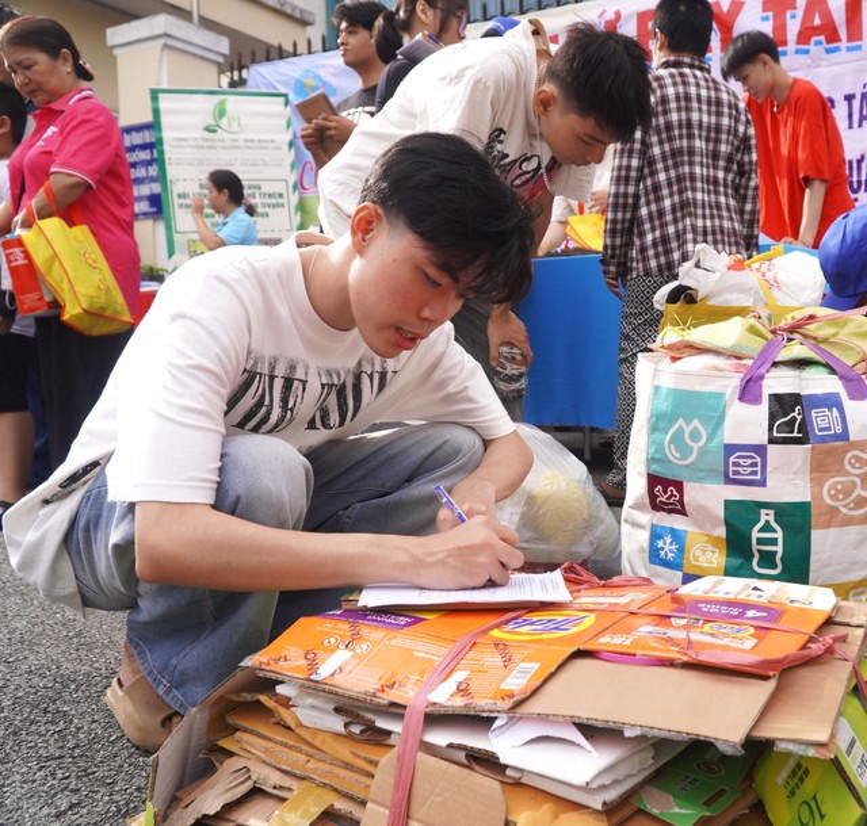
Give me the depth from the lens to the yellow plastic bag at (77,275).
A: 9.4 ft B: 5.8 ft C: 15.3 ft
A
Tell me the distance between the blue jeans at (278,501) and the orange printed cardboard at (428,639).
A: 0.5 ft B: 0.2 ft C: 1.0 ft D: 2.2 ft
C
